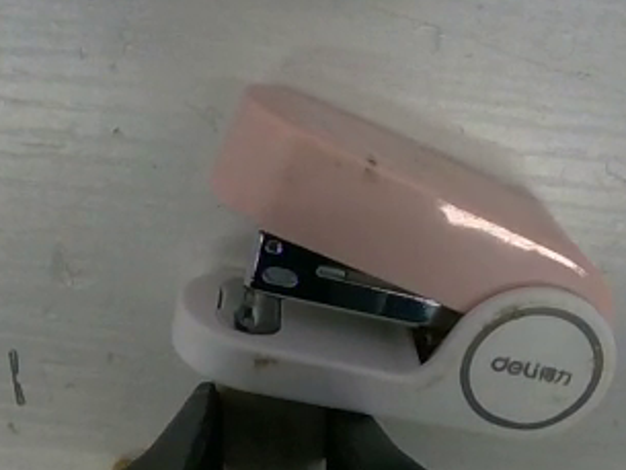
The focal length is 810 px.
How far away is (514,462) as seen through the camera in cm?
15.9

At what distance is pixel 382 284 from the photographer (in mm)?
119

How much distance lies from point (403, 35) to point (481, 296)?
0.136 ft

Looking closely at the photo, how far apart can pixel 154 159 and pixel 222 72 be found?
0.060 ft

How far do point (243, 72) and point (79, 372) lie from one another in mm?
64

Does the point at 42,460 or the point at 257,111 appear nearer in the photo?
the point at 257,111

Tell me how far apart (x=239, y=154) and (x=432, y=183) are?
0.03 metres

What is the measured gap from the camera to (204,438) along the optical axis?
11.3 cm

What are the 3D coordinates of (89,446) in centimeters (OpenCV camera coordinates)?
(-4.4, 4.2, 15.5)

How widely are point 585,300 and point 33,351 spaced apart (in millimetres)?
96

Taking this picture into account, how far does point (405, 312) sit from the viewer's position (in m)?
0.12

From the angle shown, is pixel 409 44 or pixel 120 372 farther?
pixel 120 372

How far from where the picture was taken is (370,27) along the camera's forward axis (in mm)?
126

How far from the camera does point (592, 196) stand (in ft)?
0.45

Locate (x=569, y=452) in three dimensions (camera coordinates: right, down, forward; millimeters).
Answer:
(51, 43, 159)

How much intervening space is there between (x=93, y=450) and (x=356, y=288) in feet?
0.23

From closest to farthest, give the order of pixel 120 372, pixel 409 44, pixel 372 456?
1. pixel 372 456
2. pixel 409 44
3. pixel 120 372

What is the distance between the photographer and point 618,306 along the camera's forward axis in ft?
0.48

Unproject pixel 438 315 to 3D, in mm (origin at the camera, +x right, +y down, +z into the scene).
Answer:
(19, 12, 121)

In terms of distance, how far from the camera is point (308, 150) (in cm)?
11.2

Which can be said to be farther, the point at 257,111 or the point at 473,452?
the point at 473,452

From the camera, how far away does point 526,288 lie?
11.7 centimetres

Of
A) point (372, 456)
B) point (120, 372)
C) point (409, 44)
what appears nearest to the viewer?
point (372, 456)
